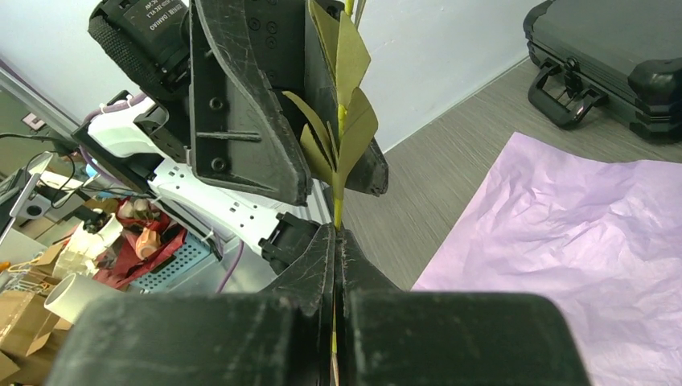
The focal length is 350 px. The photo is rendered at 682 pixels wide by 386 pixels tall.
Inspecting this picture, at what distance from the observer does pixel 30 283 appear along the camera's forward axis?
2810mm

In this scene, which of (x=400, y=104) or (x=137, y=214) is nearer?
(x=400, y=104)

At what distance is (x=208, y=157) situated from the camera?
173 millimetres

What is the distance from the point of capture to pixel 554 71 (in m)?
0.578

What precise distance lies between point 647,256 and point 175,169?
0.593 m

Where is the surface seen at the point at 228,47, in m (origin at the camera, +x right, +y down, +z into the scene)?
(-0.049, -0.063, 0.147)

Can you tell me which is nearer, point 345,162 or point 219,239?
point 345,162

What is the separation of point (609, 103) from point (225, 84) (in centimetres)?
53.8

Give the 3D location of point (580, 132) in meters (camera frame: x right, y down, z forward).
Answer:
(0.359, -0.094, 0.521)

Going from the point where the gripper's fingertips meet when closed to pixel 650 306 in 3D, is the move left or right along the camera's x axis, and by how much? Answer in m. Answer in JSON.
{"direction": "right", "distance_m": 0.305}

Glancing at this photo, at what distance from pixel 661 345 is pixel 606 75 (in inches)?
13.23

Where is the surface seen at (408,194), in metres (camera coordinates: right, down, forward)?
(0.121, 0.000, 0.636)

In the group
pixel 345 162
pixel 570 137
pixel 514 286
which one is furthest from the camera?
pixel 570 137

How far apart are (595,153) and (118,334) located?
592 millimetres

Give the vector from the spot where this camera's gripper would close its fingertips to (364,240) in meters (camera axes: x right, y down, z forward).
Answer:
(0.042, 0.066, 0.469)

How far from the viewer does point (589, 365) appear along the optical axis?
0.336 meters

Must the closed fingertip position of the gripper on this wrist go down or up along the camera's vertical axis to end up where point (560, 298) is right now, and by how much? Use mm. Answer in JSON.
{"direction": "down", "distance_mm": 101}

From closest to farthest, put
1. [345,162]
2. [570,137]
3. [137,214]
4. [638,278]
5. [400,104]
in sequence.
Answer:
1. [345,162]
2. [638,278]
3. [570,137]
4. [400,104]
5. [137,214]

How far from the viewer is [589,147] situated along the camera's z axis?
0.496 m

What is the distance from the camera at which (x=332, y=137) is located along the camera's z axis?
0.149 meters

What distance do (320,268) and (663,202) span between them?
0.457 m

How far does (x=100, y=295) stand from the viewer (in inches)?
25.68

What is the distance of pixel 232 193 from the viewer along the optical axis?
1.691 ft

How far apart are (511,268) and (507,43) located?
0.546 metres

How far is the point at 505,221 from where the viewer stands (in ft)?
1.583

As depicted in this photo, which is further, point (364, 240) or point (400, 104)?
point (400, 104)

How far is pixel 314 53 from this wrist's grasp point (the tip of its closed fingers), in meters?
0.097
